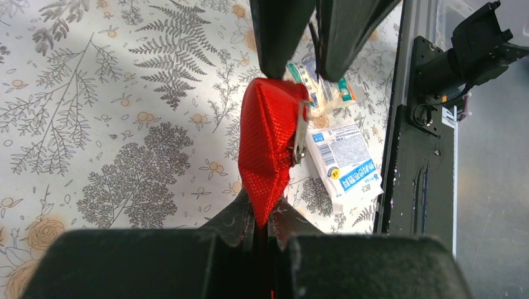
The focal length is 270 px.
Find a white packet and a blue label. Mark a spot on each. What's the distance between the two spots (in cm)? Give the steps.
White packet: at (344, 163), depth: about 35.0 cm
Blue label: at (349, 180), depth: about 34.4 cm
Gap across the image: about 2.2 cm
Depth gap = 35.0 - 34.4 = 0.6 cm
Total distance = sqrt(gap across the image^2 + depth gap^2) = sqrt(2.2^2 + 0.6^2) = 2.3 cm
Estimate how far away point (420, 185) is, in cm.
41.3
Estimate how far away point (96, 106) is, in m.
0.283
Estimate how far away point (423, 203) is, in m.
0.406
